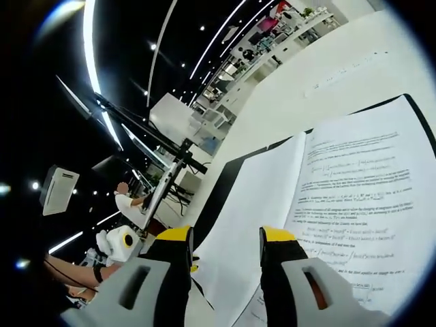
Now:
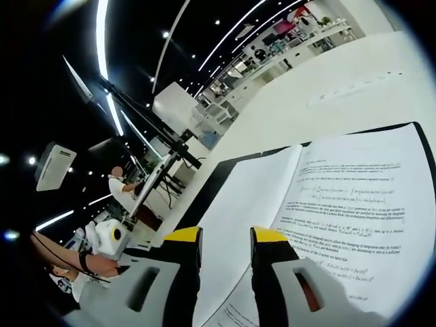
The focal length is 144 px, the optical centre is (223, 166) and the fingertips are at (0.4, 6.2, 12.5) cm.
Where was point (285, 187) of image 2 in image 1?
[296, 172]
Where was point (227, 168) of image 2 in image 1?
[235, 167]
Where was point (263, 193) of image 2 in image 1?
[277, 182]
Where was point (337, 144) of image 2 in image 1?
[339, 125]
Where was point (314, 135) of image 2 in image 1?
[314, 122]
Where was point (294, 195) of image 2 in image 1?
[307, 177]
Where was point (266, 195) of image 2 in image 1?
[279, 184]
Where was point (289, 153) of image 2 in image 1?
[295, 142]
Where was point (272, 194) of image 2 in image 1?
[286, 181]
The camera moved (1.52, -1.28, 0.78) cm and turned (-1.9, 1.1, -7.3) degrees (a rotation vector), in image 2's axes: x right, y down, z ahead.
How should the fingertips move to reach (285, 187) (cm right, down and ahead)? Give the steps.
Same point in image 1: (296, 172)
Lens distortion: too large to triangulate
Estimated depth ≈ 17.5 cm
Right of the camera ≈ 8.0 cm
Down from the camera ≈ 2.7 cm
From the fingertips = (right, down, depth) - fingertips = (8.0, 2.7, 17.5) - (0.4, 6.2, 12.5) = (7.6, -3.5, 5.0) cm
Between the fingers? no
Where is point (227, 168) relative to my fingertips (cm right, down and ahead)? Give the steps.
Same point in image 1: (235, 167)
Lens distortion: small
With the camera's turn undone = (235, 167) rotated by (1.9, -1.1, 7.3) degrees = (232, 164)
Disparity in x = 232 - 227 = 5 px, too small to triangulate
Estimated depth ≈ 37.3 cm
Right of the camera = (x - centre x) · depth / focal length = (227 - 223) · 37.3 / 144 = 1.0 cm
Down from the camera = (y - centre y) · depth / focal length = (168 - 166) · 37.3 / 144 = 0.5 cm
From the fingertips = (right, down, depth) - fingertips = (1.0, 0.5, 37.3) - (0.4, 6.2, 12.5) = (0.6, -5.7, 24.8) cm
Between the fingers? no
